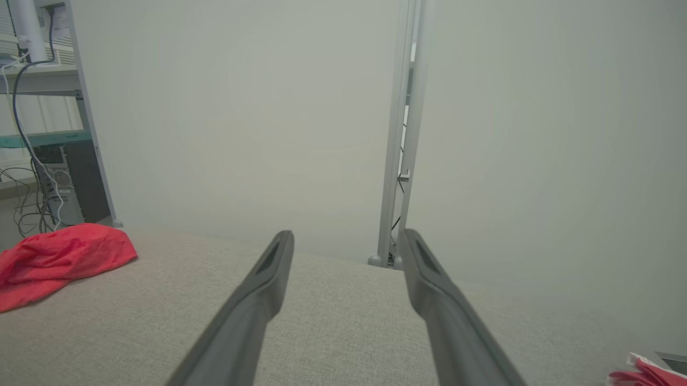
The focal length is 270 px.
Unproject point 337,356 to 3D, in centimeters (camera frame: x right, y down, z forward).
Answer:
(-0.6, 14.9, 27.4)

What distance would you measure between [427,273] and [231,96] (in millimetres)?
781

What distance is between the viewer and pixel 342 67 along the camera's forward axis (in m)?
0.639

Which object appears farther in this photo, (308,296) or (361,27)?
(361,27)

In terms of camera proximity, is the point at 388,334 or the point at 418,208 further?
the point at 418,208

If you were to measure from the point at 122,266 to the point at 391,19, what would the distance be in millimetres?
730

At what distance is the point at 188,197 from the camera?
0.829 meters

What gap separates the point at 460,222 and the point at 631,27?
1.694 ft

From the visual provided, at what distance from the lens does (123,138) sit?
0.814 meters

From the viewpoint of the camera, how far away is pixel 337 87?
65.3cm

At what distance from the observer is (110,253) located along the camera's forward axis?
1.352ft

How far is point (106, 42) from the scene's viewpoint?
723mm

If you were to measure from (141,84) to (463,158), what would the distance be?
913 millimetres

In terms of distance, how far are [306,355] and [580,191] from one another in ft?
2.254

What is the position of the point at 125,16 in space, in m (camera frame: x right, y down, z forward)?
(-0.595, -0.541, 0.689)

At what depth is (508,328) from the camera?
12.48 inches

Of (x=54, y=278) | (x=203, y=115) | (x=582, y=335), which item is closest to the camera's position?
(x=582, y=335)

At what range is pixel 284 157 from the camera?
72.7 cm

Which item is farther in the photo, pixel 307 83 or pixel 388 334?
pixel 307 83

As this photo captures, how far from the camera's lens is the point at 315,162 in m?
0.715

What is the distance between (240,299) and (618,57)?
801mm

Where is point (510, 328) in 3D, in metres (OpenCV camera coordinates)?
(0.204, 0.140, 0.317)

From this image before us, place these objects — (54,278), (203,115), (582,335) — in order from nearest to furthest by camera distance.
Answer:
(582,335), (54,278), (203,115)
